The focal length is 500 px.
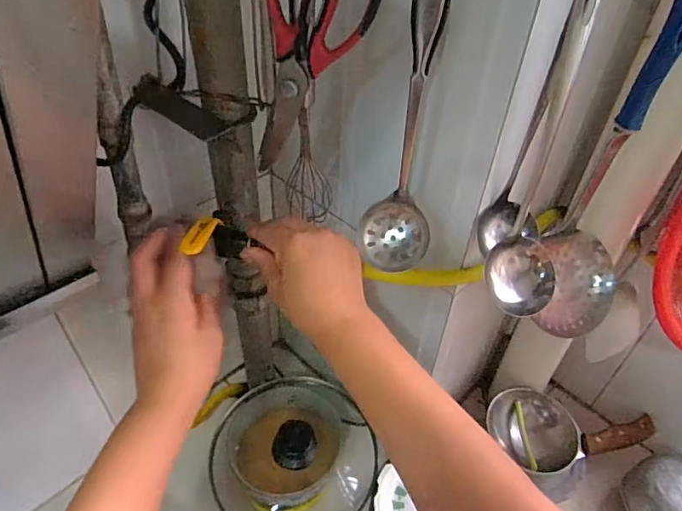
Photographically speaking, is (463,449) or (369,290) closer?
(463,449)

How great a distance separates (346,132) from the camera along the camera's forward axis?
20.40 inches

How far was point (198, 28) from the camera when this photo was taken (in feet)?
1.323

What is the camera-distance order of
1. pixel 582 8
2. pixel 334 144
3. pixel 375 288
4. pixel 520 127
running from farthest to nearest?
1. pixel 375 288
2. pixel 334 144
3. pixel 520 127
4. pixel 582 8

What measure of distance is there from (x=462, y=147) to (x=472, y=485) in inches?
10.27

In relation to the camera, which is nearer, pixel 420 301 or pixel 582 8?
pixel 582 8

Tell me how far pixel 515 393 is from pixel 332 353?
16.47 inches

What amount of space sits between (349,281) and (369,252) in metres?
0.056

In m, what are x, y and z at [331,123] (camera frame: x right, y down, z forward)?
(-0.008, -0.139, 0.521)

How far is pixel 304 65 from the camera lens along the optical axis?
1.209 ft

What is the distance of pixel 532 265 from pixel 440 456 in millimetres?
185

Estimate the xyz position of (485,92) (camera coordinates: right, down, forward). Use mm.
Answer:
(113, -126, 377)

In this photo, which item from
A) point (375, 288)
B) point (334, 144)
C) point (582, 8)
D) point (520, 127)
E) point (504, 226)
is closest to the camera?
point (582, 8)

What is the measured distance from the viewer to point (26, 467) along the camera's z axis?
65.8 centimetres

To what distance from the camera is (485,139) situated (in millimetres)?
396

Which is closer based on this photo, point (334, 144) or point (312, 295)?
point (312, 295)

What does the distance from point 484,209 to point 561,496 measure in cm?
47.8

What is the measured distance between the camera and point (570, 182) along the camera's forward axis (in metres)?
0.537

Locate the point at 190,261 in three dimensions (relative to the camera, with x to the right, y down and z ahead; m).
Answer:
(-0.120, 0.005, 0.408)

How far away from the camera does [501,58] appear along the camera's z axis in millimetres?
357

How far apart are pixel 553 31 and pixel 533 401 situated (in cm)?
52.0

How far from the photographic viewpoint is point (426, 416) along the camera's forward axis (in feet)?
1.124

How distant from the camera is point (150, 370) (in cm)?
38.1
